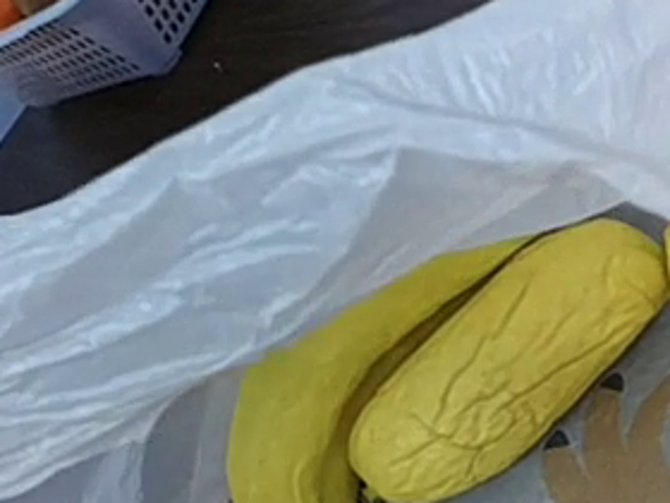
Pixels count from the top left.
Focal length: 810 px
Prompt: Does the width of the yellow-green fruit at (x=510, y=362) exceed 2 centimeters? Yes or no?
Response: yes

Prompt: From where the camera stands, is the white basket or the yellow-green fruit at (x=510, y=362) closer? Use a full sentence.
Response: Depth-wise, of the white basket and the yellow-green fruit at (x=510, y=362), the nearer is the yellow-green fruit.

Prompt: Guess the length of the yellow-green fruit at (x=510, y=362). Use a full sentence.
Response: The object referred to as the yellow-green fruit at (x=510, y=362) is roughly 12.0 centimeters long.

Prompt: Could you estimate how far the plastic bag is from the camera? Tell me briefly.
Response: The depth of the plastic bag is 9.0 centimeters.

